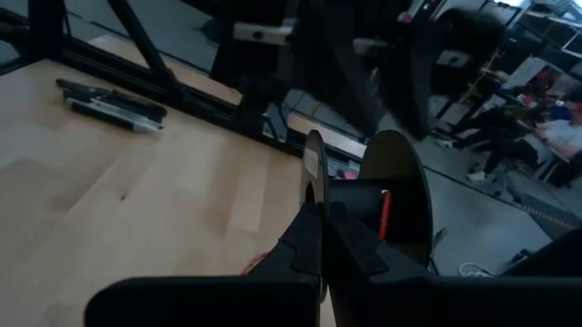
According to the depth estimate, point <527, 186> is 348.2 cm from the camera.
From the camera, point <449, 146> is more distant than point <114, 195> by 329.4 cm.
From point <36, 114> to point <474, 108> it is 419.8 cm.
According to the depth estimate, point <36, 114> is 39.8 cm from the camera.
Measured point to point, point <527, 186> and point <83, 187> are 437.7 cm apart.
